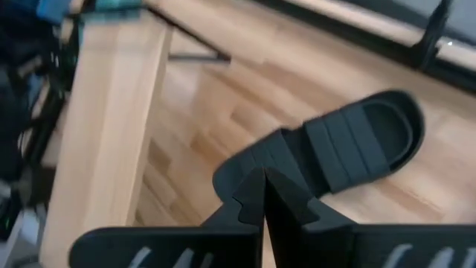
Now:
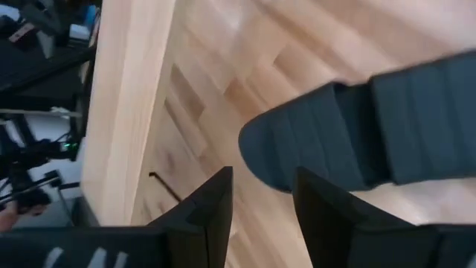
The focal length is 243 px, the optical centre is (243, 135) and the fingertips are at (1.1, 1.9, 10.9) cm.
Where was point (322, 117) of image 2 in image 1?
[278, 154]
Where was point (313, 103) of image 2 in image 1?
[269, 144]
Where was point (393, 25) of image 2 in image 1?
[310, 86]
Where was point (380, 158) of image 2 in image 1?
[319, 177]
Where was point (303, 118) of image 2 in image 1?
[265, 157]
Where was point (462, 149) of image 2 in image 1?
[364, 162]
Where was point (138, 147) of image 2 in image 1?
[123, 196]
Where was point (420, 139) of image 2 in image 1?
[340, 160]
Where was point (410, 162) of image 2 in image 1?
[338, 176]
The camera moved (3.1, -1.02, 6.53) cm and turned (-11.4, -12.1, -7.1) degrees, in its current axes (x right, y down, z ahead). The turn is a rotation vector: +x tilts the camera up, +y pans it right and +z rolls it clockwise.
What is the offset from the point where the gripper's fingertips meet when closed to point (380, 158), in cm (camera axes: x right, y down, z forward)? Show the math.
In image 1: (319, 177)
Lens distortion: small
Corrected for the turn = (319, 177) rotated by (11.4, 12.1, 7.1) degrees = (375, 143)
Disparity in y = 143 − 158 = -15 px
Pixels from centre = 143 − 135 = 8 px
Depth = (focal length × move down − pixels from centre × move ahead) / disparity = (243 × (-1.02) − 8 × 6.53) / (-15) = (-247.86 − 52.24) / (-15) = -300.1 / (-15) = 20.0 cm
Right of the camera = (x − centre x) × depth / focal length = (380 − 243) × 20.0 / 243 = 11.3 cm
Down from the camera = (y − centre y) × depth / focal length = (158 − 135) × 20.0 / 243 = 1.9 cm
Offset = (right, down, depth) − fingertips = (11.3, 1.9, 20.0) − (1.1, 1.9, 10.9) = (10.2, 0.0, 9.1) cm
Is that point where the fingertips would close? no
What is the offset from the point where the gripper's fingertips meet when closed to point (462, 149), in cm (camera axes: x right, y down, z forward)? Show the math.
In image 1: (364, 162)
Lens distortion: small
Corrected for the turn = (364, 162) rotated by (11.4, 12.1, 7.1) degrees = (433, 134)
Disparity in x = 433 − 462 = -29 px
Pixels from centre = 433 − 243 = 190 px
Depth = (focal length × move right − pixels from centre × move ahead) / disparity = (243 × 3.1 − 190 × 6.53) / (-29) = (753.3 − 1240.7) / (-29) = -487.4 / (-29) = 16.8 cm
Right of the camera ≈ 15.3 cm
Down from the camera ≈ 1.0 cm
Offset = (right, down, depth) − fingertips = (15.3, 1.0, 16.8) − (1.1, 1.9, 10.9) = (14.2, -0.9, 5.9) cm
Is that point where the fingertips would close? no
